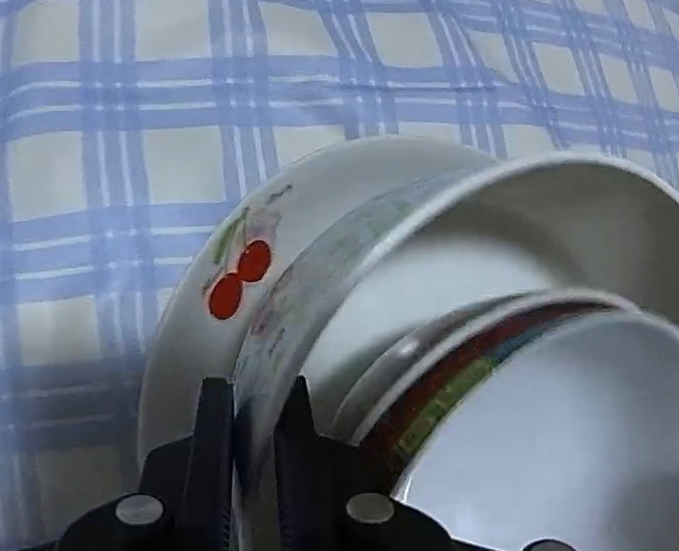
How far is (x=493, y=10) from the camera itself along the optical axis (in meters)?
0.275

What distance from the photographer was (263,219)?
0.566 feet

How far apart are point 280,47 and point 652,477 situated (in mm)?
198

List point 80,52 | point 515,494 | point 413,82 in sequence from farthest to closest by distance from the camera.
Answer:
1. point 413,82
2. point 80,52
3. point 515,494

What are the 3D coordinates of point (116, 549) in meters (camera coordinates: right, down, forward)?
(-0.028, 0.037, 0.067)

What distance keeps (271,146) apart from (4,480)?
0.152 metres

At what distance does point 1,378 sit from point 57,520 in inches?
1.97

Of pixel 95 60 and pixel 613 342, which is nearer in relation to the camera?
pixel 613 342

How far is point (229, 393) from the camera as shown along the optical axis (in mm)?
111

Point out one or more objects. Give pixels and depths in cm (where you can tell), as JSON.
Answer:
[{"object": "big bowl", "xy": [553, 234], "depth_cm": 16.4}, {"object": "small bowl", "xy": [553, 435]}, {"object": "cherry plate", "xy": [192, 329], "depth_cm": 16.2}]

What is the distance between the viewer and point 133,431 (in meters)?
0.178

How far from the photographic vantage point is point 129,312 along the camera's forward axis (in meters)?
0.184

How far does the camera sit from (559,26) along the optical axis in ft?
0.955

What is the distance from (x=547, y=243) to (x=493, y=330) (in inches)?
2.50

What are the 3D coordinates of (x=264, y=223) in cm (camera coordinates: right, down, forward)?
(-2.2, -1.5, 17.2)

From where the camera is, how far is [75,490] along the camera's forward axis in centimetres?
16.7

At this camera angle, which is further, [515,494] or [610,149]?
[610,149]

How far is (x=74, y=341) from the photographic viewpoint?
0.574 feet
